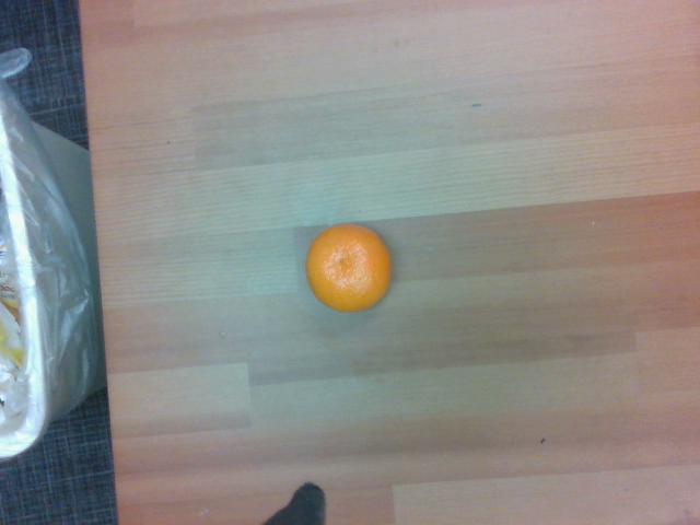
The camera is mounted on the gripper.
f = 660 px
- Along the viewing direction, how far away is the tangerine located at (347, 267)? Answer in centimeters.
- around 37 centimetres
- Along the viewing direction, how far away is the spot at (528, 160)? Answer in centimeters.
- around 41 centimetres
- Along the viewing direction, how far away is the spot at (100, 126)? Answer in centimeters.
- around 42 centimetres
